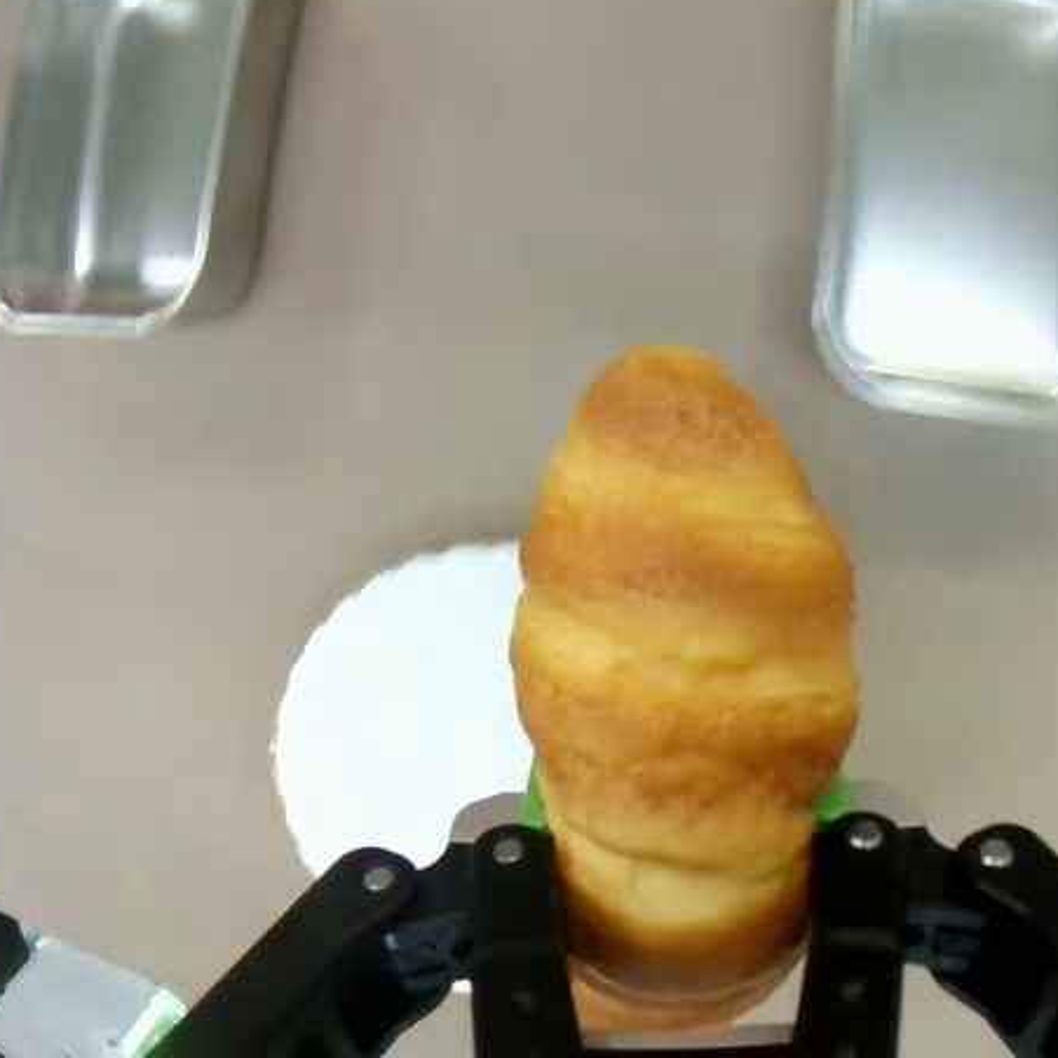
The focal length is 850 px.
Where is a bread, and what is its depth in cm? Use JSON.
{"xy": [688, 639], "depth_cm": 10.3}
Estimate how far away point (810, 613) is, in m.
0.107
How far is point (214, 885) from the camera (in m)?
0.379
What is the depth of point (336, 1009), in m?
0.082
